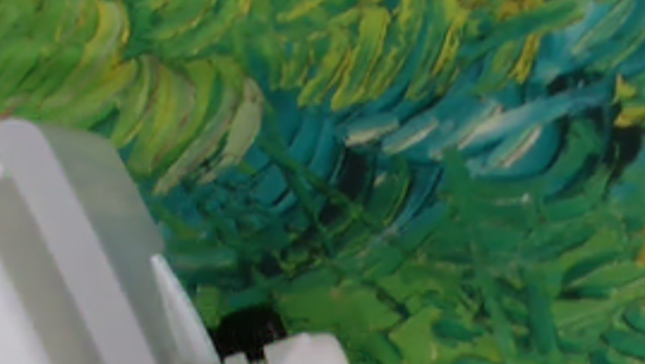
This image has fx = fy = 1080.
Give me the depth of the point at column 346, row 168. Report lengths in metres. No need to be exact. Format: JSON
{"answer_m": 0.42}
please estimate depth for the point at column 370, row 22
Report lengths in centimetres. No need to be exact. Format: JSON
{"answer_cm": 42}
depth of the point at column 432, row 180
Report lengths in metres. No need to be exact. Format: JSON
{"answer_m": 0.42}
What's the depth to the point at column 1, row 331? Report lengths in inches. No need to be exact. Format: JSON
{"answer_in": 9}
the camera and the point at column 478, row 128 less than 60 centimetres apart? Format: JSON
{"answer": true}
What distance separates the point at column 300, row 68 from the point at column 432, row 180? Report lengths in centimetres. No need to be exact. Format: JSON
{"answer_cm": 7}
